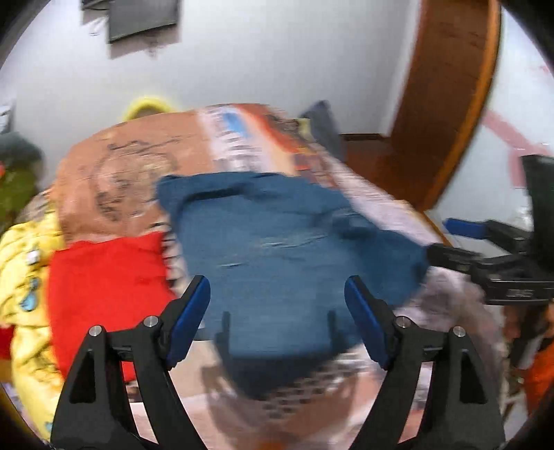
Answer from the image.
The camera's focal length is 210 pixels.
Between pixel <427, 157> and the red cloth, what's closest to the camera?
the red cloth
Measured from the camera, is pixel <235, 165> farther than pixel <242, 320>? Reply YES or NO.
YES
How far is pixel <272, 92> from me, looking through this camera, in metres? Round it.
~1.23 m
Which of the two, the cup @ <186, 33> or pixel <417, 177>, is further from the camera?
can't see any cup
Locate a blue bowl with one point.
blue bowl not found
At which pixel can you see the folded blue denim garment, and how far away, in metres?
<284, 242>, 0.23 m
